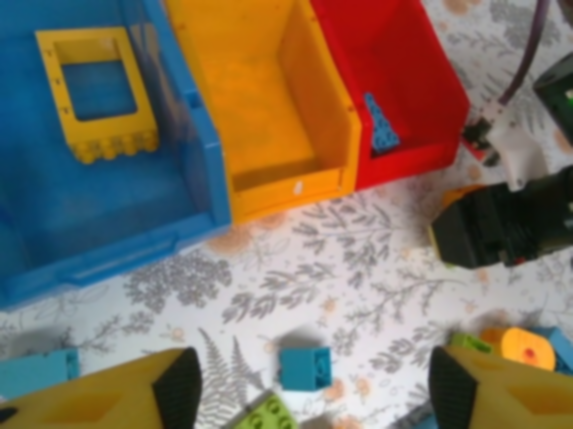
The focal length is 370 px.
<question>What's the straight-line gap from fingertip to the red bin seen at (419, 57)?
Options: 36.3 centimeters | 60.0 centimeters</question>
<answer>36.3 centimeters</answer>
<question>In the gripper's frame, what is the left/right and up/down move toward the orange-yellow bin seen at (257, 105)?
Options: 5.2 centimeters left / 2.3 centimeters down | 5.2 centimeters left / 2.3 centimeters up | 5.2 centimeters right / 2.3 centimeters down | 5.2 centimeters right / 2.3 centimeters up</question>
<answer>5.2 centimeters left / 2.3 centimeters up</answer>
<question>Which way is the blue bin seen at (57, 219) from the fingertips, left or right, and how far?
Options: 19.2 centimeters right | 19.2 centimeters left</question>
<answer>19.2 centimeters left</answer>
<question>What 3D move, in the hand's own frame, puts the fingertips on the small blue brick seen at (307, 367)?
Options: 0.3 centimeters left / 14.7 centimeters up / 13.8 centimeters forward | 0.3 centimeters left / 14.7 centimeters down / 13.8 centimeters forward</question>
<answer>0.3 centimeters left / 14.7 centimeters down / 13.8 centimeters forward</answer>
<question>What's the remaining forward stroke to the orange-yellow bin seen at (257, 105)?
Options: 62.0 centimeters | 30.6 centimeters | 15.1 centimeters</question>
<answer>30.6 centimeters</answer>
